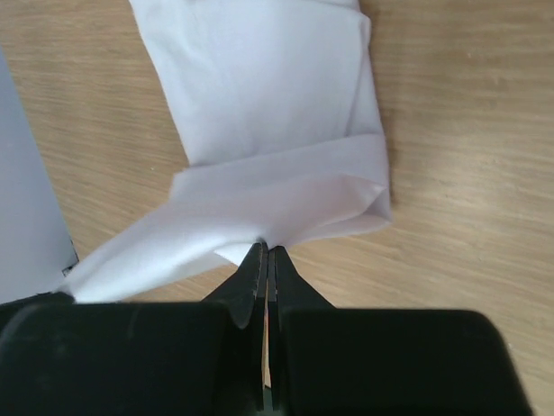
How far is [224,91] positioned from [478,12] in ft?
0.626

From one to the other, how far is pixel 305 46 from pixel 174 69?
136mm

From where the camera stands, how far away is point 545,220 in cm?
22.1

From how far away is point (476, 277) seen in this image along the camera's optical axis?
261 millimetres

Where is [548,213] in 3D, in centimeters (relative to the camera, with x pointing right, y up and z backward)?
(17.0, -0.4, -21.9)

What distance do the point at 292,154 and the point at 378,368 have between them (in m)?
0.261

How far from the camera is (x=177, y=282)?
0.498 meters

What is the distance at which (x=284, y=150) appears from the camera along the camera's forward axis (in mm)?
296

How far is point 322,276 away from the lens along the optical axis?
1.134 feet

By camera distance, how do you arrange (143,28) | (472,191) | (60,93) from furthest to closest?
(60,93)
(143,28)
(472,191)

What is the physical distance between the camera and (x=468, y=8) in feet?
0.647

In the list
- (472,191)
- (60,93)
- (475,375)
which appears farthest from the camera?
(60,93)

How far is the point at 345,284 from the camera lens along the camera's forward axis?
1.093ft

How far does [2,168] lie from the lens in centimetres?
59.2

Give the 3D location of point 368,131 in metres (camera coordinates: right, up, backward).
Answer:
(0.066, 0.055, -0.253)

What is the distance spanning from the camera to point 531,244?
0.231 meters

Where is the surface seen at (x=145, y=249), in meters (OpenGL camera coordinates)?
(-0.082, -0.026, -0.219)

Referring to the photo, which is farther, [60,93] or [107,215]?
[107,215]

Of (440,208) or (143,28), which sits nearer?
(440,208)

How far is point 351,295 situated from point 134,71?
316mm

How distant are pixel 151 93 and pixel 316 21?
201 millimetres

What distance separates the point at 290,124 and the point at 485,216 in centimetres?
15.7

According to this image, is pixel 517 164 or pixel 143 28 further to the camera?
pixel 143 28
